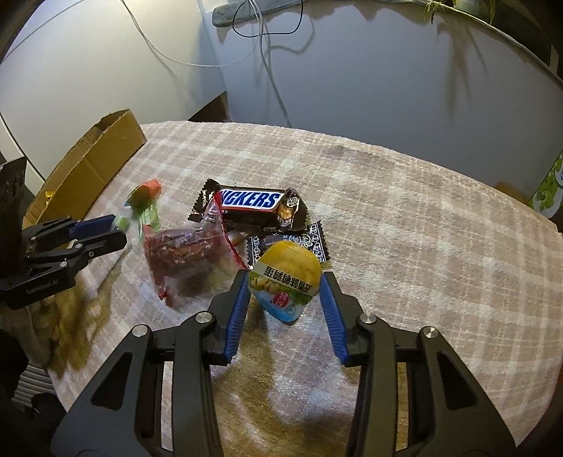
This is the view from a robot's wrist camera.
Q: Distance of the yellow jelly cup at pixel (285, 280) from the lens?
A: ~110 mm
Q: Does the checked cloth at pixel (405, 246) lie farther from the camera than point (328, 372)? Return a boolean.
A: true
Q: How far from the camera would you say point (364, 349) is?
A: ~63 mm
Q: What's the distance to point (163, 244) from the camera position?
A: ~122 mm
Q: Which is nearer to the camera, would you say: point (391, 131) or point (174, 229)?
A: point (174, 229)
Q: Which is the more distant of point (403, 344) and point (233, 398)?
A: point (233, 398)
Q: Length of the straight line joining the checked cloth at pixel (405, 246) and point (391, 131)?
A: ~524 mm
